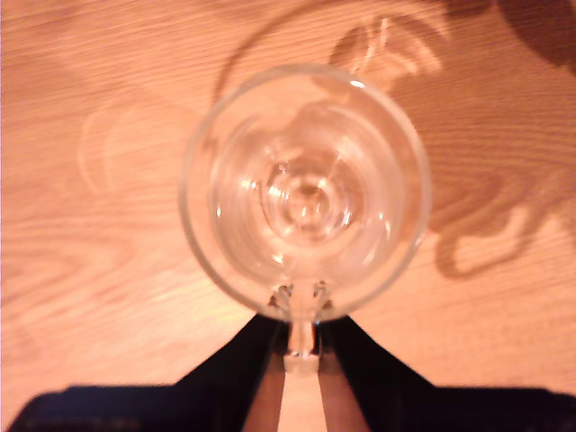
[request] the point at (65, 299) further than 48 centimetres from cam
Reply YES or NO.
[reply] NO
